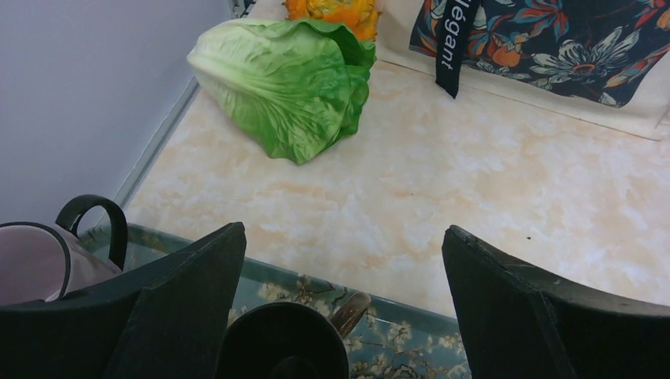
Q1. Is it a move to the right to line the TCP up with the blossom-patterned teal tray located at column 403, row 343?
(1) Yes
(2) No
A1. 1

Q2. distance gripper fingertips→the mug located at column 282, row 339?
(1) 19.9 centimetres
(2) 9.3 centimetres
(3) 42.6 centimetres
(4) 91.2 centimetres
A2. 2

